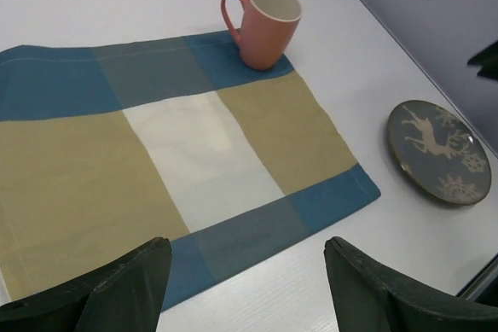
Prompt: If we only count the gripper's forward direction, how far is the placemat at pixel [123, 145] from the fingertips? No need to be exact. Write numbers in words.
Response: two hundred twenty-nine millimetres

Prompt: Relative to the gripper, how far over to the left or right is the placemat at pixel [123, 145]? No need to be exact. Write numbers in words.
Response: one hundred sixty-one millimetres left

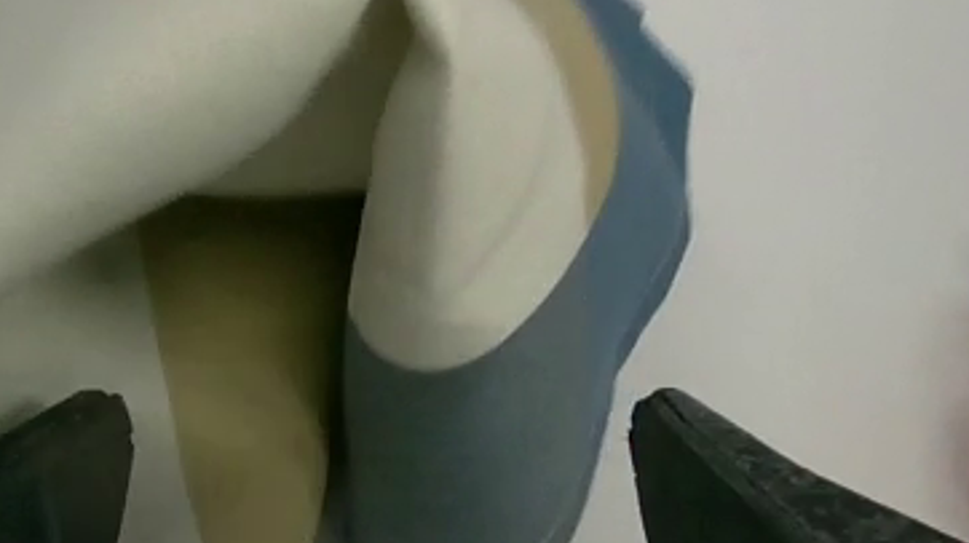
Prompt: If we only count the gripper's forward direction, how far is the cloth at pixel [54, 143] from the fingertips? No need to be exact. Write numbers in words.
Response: nine millimetres

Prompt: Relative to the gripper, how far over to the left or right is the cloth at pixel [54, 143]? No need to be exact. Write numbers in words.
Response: thirty-seven millimetres left

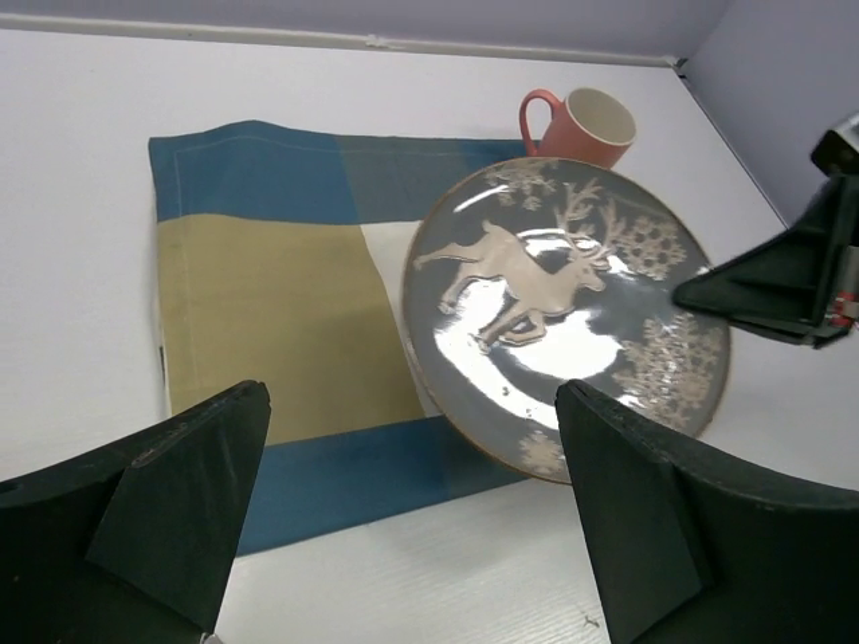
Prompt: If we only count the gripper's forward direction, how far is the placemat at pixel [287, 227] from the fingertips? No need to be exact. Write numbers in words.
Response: two hundred seventy-five millimetres

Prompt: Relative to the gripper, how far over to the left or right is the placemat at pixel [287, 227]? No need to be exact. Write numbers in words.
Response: one hundred twenty millimetres left

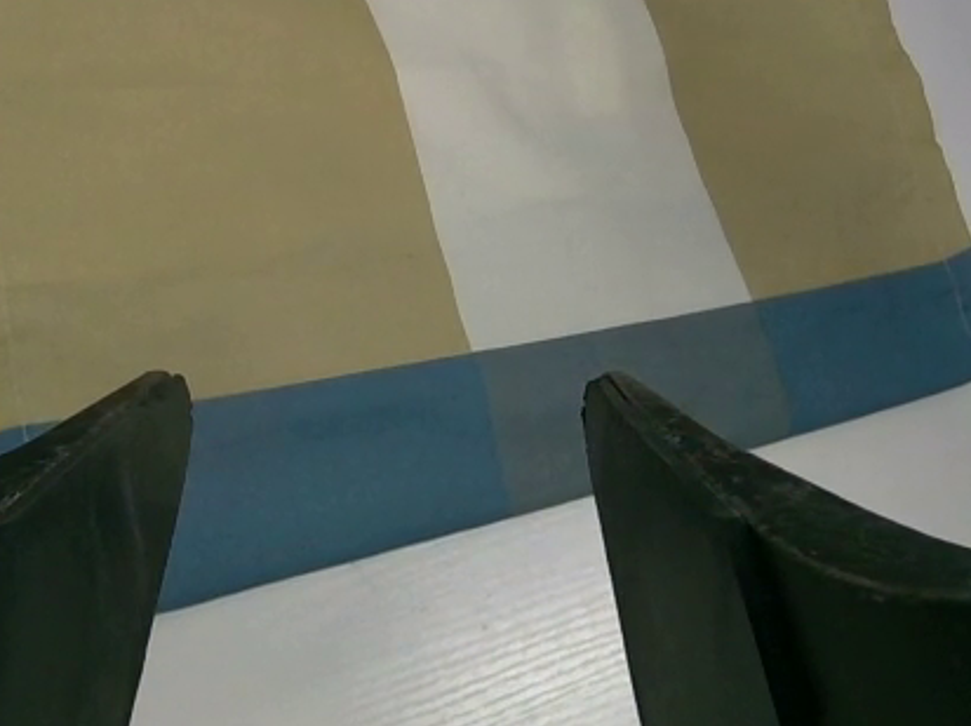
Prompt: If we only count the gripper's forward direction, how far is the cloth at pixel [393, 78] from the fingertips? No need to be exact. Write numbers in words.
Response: two hundred nineteen millimetres

